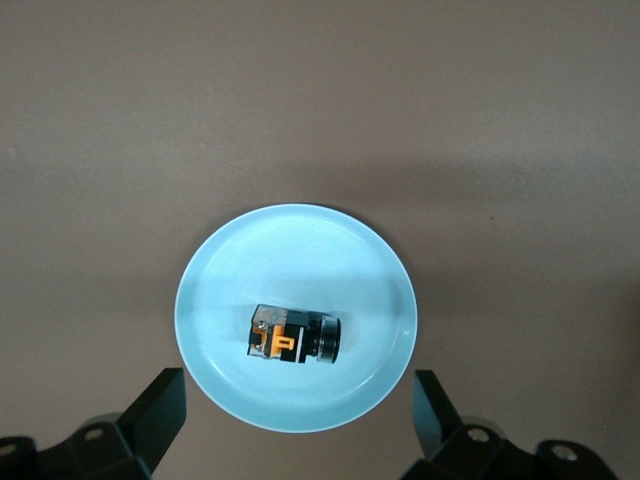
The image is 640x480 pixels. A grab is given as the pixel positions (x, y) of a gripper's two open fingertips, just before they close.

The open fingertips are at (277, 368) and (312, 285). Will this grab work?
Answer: Yes

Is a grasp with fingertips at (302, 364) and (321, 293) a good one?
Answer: Yes

